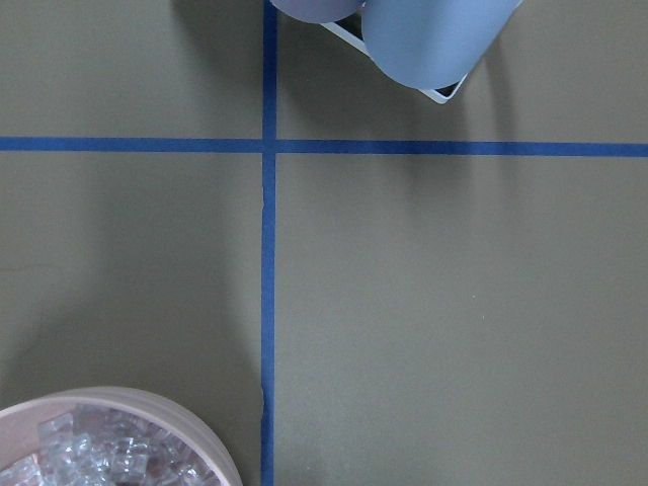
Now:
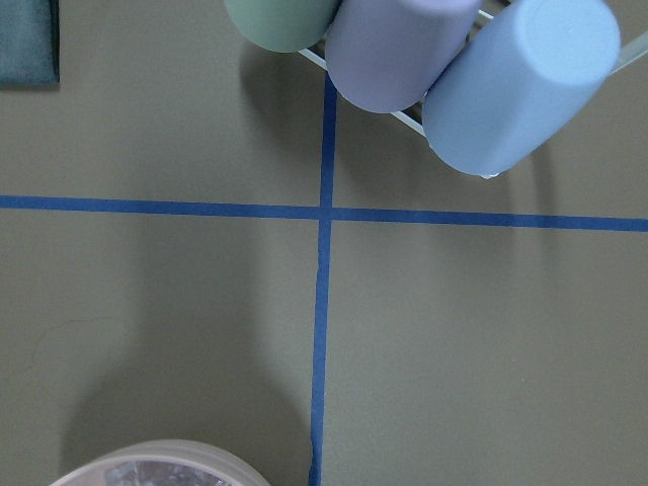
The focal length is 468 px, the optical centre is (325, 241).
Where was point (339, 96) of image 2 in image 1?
[280, 16]
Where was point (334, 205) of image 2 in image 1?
[278, 136]
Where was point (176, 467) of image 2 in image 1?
[114, 415]
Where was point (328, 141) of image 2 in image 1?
[270, 67]
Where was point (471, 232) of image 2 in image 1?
[426, 162]
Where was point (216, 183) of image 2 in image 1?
[150, 117]
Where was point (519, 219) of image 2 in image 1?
[478, 146]
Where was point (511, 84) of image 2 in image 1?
out of view
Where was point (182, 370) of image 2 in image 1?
[123, 317]
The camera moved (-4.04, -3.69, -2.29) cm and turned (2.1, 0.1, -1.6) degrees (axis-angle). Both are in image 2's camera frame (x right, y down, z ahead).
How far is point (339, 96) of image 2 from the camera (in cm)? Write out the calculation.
In image 1: (280, 16)
Lens distortion: small
Corrected for the turn = (280, 16) rotated by (-2.1, -0.1, 1.6) degrees = (286, 36)
Disparity in y = 36 - 96 = -60 px
Pixels from centre = 36 - 241 = -205 px
Depth = (focal length × move down - pixels from centre × move ahead) / disparity = (468 × (-3.69) - (-205) × (-2.29)) / (-60) = (-1726.92 - 469.45) / (-60) = -2196.37 / (-60) = 36.6 cm
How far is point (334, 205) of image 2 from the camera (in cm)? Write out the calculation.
In image 1: (278, 136)
Lens distortion: small
Corrected for the turn = (278, 136) rotated by (-2.1, -0.1, 1.6) degrees = (280, 153)
Disparity in x = 280 - 334 = -54 px
Pixels from centre = 280 - 325 = -45 px
Depth = (focal length × move right - pixels from centre × move ahead) / disparity = (468 × (-4.04) - (-45) × (-2.29)) / (-54) = (-1890.72 - 103.05) / (-54) = -1993.77 / (-54) = 36.9 cm
